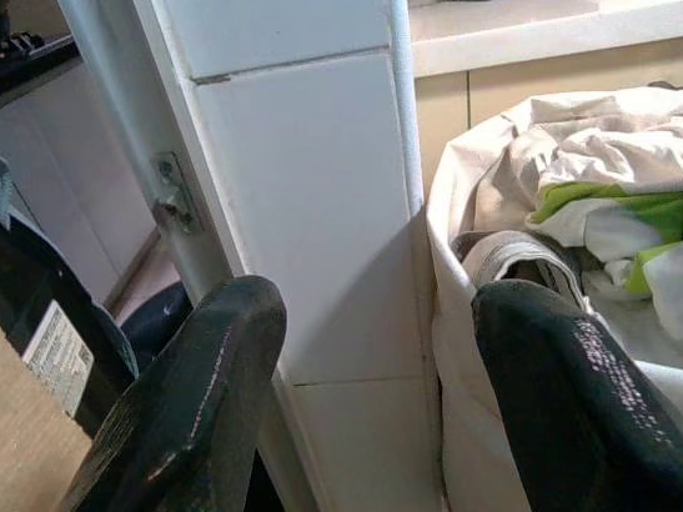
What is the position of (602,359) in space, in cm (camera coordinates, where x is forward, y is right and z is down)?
(6.7, 3.4, 1.4)

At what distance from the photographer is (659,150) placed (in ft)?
1.109

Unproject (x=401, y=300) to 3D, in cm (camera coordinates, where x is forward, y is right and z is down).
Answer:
(38.1, 4.5, 3.4)

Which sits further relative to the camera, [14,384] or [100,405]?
[100,405]

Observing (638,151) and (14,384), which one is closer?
(14,384)

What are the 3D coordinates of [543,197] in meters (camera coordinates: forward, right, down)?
(0.335, 0.134, -0.038)

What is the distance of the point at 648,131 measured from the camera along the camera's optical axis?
0.419 m

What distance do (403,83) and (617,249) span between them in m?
0.152

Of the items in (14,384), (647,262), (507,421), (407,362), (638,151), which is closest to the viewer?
(507,421)

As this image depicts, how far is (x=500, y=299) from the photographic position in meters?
0.093

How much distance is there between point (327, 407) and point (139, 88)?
30.6 centimetres

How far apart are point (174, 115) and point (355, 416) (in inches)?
11.96

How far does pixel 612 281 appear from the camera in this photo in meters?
0.279

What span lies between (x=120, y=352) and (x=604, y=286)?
1.008 feet

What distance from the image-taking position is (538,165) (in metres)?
0.382

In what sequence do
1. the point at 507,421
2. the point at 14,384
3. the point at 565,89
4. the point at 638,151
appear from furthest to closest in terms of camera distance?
the point at 565,89 → the point at 638,151 → the point at 14,384 → the point at 507,421

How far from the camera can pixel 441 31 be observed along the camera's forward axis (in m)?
0.498

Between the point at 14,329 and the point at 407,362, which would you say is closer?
the point at 14,329

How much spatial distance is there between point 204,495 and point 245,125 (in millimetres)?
271

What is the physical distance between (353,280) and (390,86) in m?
0.143

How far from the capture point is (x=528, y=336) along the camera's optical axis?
79mm

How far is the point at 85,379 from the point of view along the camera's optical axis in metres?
0.279

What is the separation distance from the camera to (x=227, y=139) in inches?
12.28
